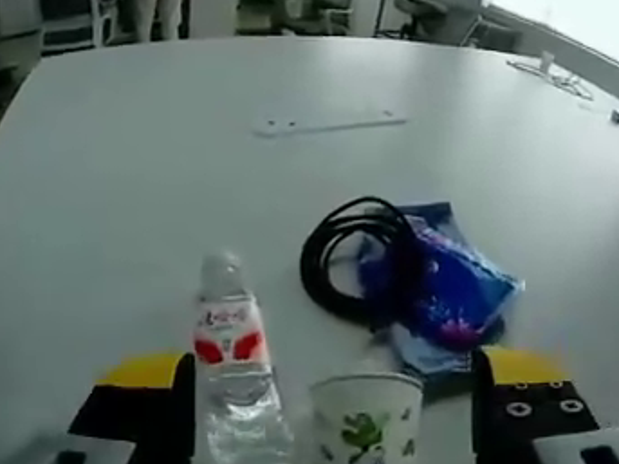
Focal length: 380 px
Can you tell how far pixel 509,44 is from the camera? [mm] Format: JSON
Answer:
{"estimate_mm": 2235}
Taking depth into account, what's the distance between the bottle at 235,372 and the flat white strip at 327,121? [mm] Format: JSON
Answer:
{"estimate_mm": 476}
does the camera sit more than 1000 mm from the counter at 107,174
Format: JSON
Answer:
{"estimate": false}
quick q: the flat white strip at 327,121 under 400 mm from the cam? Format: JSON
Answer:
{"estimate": false}
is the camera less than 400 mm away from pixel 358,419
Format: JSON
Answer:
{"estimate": true}
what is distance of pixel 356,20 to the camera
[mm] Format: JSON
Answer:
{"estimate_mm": 3088}
